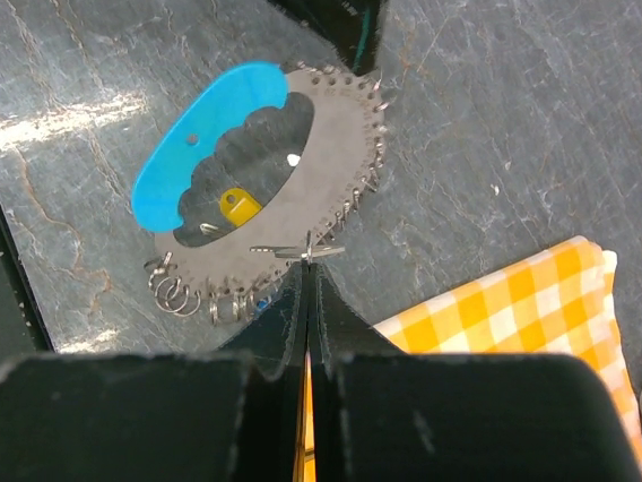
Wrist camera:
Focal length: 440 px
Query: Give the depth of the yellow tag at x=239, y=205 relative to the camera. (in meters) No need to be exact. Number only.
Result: 0.30
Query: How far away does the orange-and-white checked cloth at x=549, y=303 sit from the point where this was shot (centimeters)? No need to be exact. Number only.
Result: 38
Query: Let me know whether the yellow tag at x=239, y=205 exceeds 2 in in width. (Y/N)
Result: N.
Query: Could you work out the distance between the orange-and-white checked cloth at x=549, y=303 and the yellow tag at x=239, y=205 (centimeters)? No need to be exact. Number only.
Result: 28
